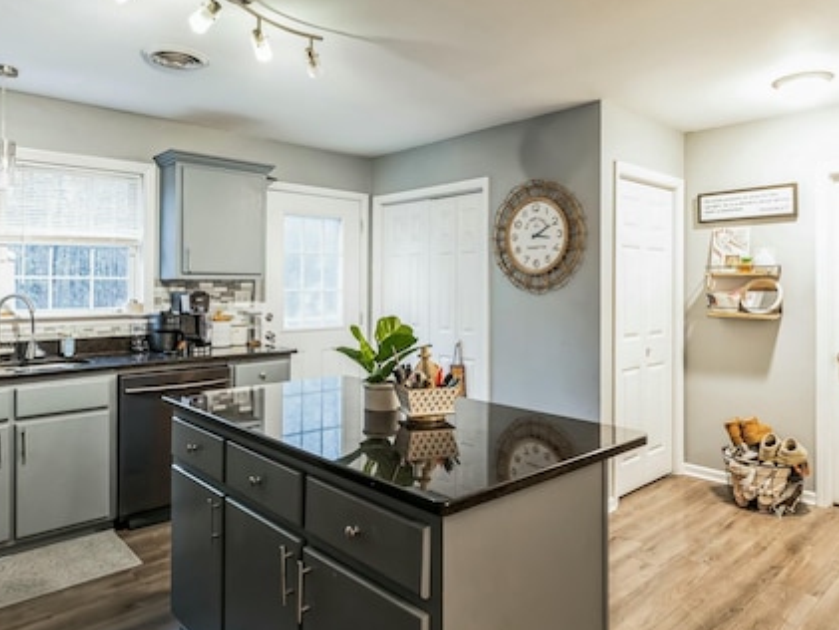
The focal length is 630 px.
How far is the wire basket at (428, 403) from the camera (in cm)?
205.5
